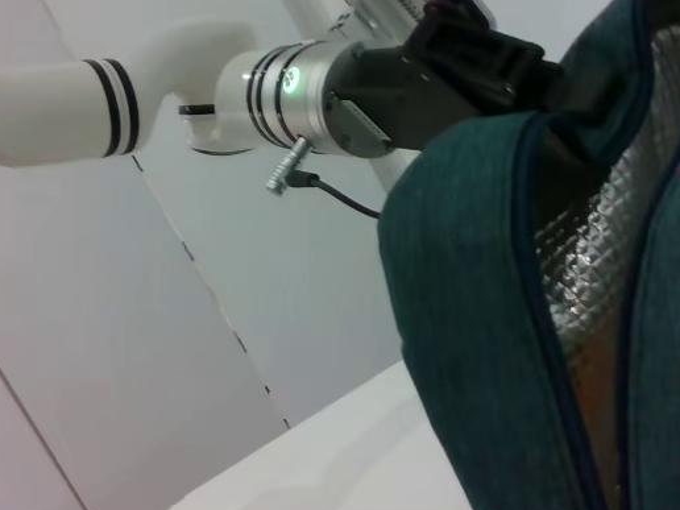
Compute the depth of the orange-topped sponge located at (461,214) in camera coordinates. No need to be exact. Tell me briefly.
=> The camera can't see the orange-topped sponge from here.
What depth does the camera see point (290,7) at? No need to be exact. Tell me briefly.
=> Roughly 134 cm.
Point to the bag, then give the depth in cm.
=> (485,311), 21 cm
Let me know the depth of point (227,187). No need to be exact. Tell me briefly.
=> Roughly 135 cm from the viewpoint.
